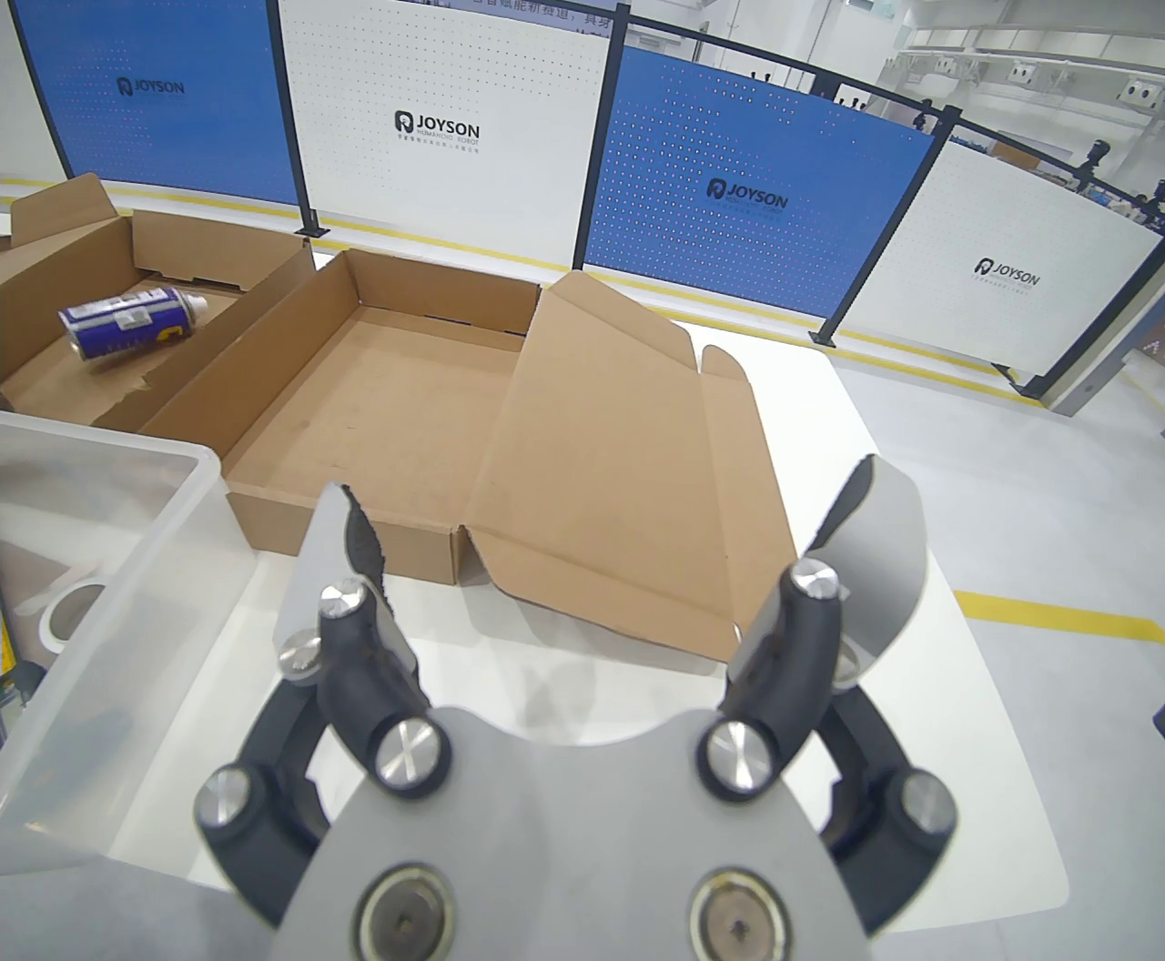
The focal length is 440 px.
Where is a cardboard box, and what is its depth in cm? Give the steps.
Location: (604, 471)
Opposite edges: (213, 360), (779, 497)
Apparent size = sqrt((779 - 213)^2 + (497 - 360)^2) = 582 px
Real size ≈ 48.1 cm
Depth = focal length * real size / apparent size = 440 * 48.1 / 582 = 36.4 cm
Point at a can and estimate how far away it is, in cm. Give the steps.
Location: (147, 315)
Opposite edges: (129, 293), (141, 344)
Apparent size = sqrt((141 - 129)^2 + (344 - 293)^2) = 52 px
Real size ≈ 4.2 cm
Depth = focal length * real size / apparent size = 440 * 4.2 / 52 = 35.5 cm
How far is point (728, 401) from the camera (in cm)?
48.5
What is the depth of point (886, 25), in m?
2.024
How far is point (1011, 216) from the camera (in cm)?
188.1
